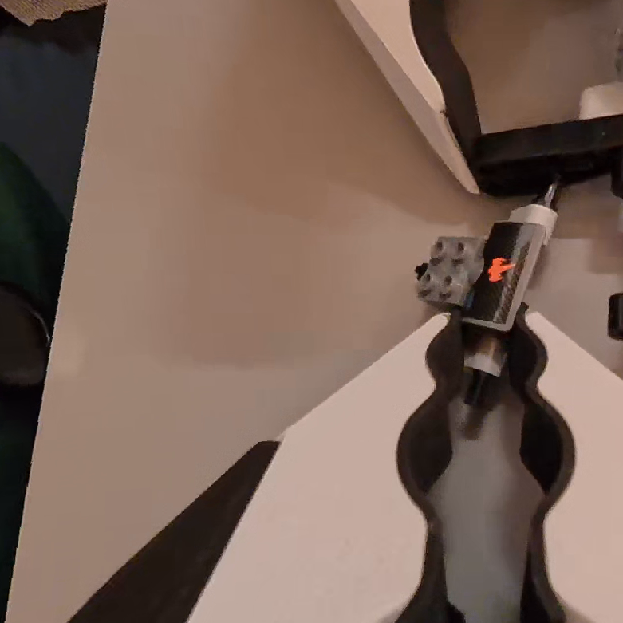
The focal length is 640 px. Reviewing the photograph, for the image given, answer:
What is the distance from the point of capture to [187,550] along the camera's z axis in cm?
8.1

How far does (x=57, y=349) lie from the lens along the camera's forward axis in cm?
21.5

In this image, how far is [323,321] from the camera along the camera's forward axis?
0.576 ft

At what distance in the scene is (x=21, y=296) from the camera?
0.223 metres

